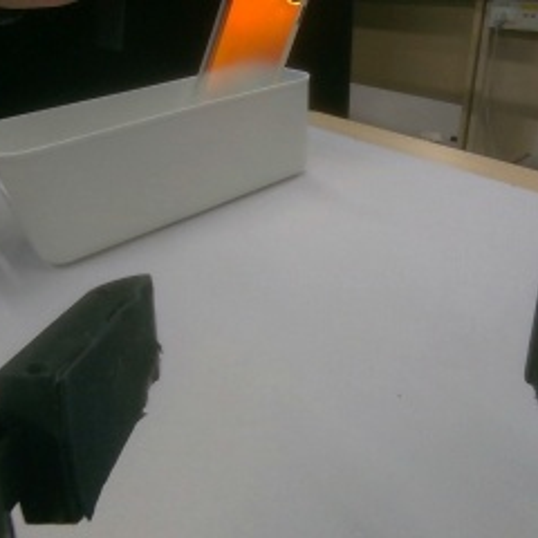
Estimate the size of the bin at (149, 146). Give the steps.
Actual span ≈ 25.7 cm
Edge pixels: (8, 197), (305, 130)
Span in pixels = √((305 - 8)² + (197 - 130)²) = 304 px
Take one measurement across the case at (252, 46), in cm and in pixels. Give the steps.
Actual span ≈ 7.4 cm
Edge pixels: (211, 33), (288, 57)
Span in pixels = √((288 - 211)² + (57 - 33)²) = 81 px
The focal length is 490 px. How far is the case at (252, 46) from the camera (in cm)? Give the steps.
Distance = focal length × actual span / span in pixels = 490 × 7.4 / 81 = 44.8 cm
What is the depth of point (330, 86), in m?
1.286
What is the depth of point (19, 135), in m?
0.396
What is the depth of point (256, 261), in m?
0.371
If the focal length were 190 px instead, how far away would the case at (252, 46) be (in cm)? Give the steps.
Distance = focal length × actual span / span in pixels = 190 × 7.4 / 81 = 17.4 cm
